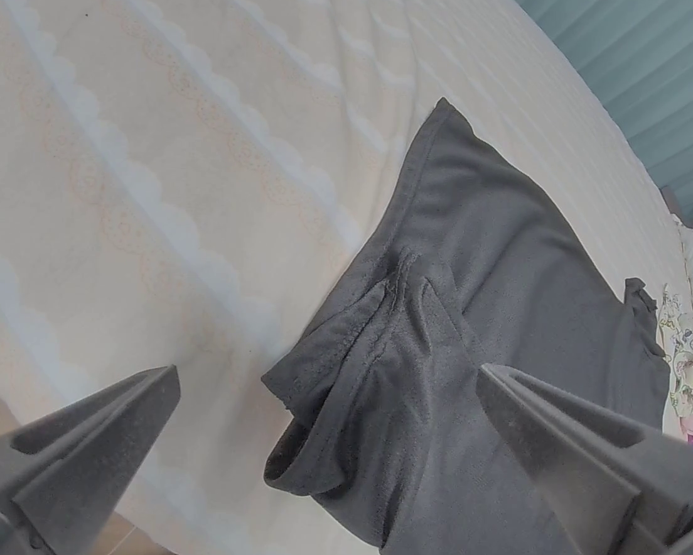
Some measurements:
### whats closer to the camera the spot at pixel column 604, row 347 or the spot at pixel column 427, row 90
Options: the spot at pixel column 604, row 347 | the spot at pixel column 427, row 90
the spot at pixel column 427, row 90

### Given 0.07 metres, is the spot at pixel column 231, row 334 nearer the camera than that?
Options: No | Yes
No

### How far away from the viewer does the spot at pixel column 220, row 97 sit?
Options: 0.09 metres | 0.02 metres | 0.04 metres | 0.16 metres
0.16 metres

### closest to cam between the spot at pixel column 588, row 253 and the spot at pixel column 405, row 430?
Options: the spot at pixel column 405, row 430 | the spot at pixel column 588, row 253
the spot at pixel column 405, row 430

